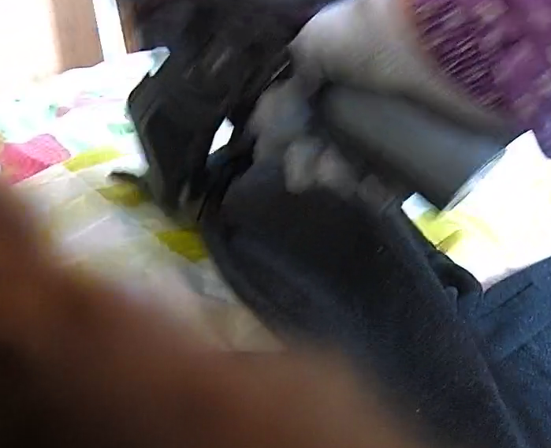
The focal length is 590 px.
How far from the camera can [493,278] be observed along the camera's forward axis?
0.292 m

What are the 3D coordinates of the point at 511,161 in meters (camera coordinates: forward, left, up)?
(0.435, -0.181, 0.055)

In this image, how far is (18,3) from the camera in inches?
79.07

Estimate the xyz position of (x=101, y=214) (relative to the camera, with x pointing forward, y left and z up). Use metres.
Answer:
(0.413, 0.124, 0.010)

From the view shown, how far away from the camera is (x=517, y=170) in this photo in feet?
1.362

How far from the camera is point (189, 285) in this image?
30.6 cm

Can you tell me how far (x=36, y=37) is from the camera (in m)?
2.094

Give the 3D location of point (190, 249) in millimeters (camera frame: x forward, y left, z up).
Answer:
(346, 50, -15)

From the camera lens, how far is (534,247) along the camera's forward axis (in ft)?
1.043

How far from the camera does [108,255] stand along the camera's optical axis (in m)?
0.354

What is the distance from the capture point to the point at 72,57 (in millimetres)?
2215

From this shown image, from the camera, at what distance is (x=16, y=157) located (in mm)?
598
